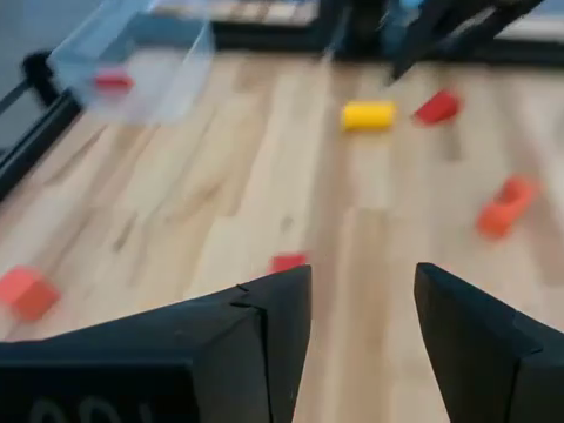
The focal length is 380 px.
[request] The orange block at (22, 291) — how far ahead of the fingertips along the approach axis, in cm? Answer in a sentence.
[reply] The remaining forward travel before the fingers are even with the orange block at (22, 291) is 16.1 cm.
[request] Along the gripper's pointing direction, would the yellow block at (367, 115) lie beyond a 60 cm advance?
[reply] No
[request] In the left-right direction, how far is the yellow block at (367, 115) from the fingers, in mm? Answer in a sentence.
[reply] For the fingers to line up with the yellow block at (367, 115), the hand should shift 36 mm right.
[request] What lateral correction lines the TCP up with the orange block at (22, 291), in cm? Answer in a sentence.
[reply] The left/right displacement of the orange block at (22, 291) relative to the tool tip is 25.1 cm left.
